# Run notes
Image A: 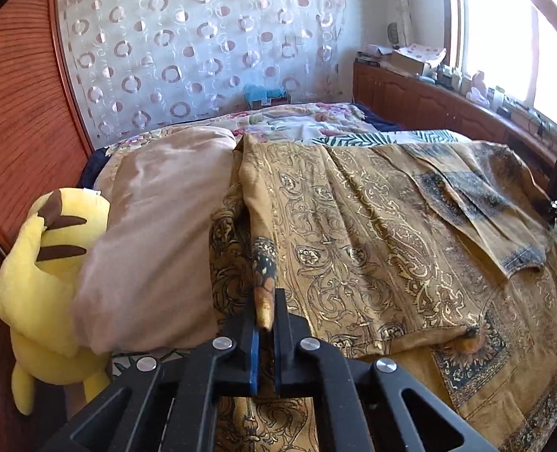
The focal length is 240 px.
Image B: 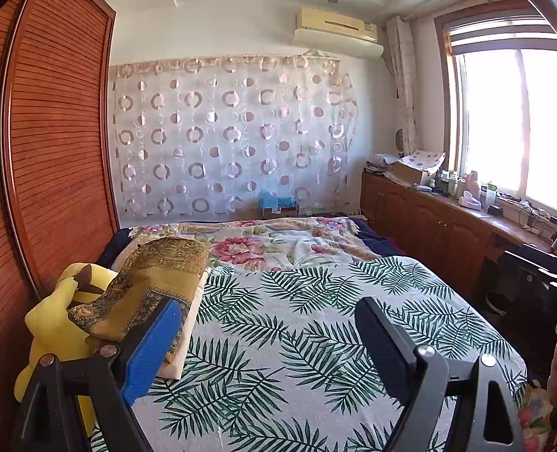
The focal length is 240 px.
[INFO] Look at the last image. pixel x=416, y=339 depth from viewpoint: 33 centimeters.
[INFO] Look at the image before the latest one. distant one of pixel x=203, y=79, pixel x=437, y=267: Pixel x=203, y=79.
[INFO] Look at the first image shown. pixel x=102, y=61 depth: 114 centimeters.
